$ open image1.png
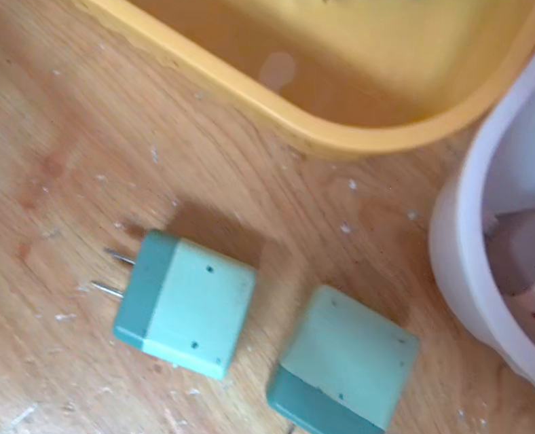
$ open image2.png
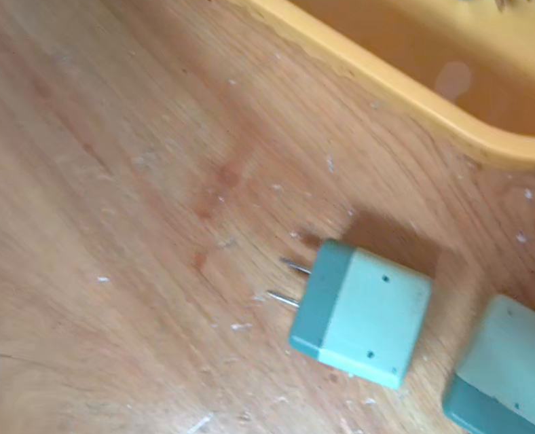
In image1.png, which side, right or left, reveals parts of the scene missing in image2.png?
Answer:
right
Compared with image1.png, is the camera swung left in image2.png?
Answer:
yes
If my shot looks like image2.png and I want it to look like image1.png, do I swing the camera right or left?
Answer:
right
